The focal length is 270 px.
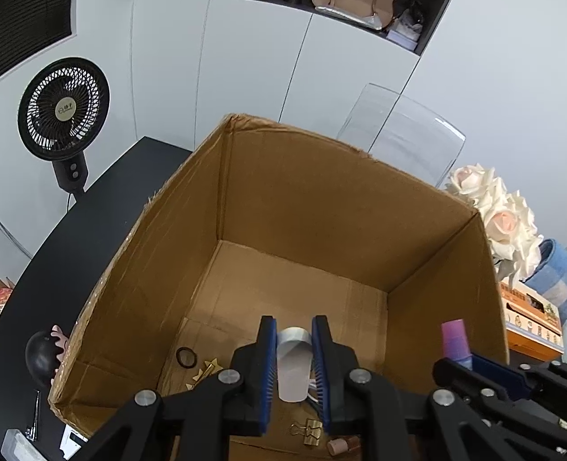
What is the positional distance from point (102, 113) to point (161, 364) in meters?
0.55

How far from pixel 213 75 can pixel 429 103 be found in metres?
0.91

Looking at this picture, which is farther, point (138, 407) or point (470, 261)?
point (470, 261)

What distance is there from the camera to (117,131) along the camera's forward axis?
1.35m

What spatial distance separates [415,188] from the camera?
256 millimetres

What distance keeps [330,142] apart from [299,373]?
20.1 cm

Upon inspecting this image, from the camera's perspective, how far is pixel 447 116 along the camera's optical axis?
900 mm

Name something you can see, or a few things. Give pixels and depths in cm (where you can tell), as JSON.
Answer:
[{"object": "small brown bottle", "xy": [343, 445], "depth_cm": 23.8}, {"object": "open cardboard box", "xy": [304, 189], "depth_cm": 29.5}, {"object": "white translucent tube", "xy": [294, 369], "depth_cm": 11.9}, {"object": "black fan", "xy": [63, 107]}, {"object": "gold binder clip", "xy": [310, 430], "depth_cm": 26.1}]

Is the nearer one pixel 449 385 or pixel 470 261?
pixel 449 385

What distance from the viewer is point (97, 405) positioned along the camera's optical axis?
0.12m

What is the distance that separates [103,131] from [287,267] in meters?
1.51

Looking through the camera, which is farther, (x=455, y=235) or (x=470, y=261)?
(x=455, y=235)

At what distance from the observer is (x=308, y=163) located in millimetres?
270

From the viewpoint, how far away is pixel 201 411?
5.8 cm

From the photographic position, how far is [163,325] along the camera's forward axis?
0.27 metres

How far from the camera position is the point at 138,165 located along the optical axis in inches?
18.72

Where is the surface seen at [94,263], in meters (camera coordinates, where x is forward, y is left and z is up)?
(0.345, 0.289, -0.043)

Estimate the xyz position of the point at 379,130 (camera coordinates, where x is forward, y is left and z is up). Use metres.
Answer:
(1.055, -0.396, 0.425)
